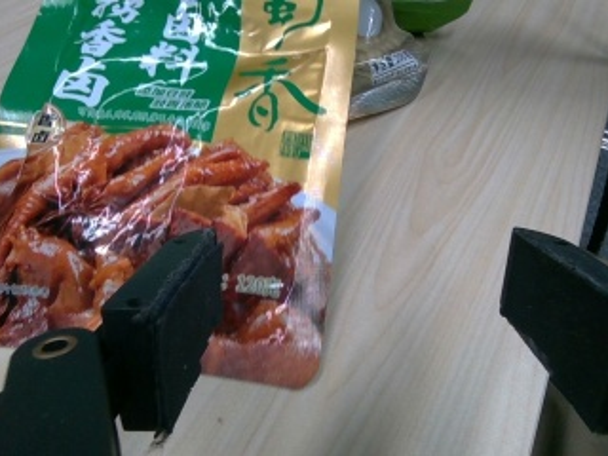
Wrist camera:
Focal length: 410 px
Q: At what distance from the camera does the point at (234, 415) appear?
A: 14.8 cm.
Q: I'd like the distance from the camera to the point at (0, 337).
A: 16.9 cm.
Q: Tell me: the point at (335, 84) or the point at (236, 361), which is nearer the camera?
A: The point at (236, 361).
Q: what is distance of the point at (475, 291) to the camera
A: 17.2 cm.
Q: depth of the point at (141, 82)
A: 19.6 cm.
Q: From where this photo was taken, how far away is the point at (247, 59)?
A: 19.7 cm.
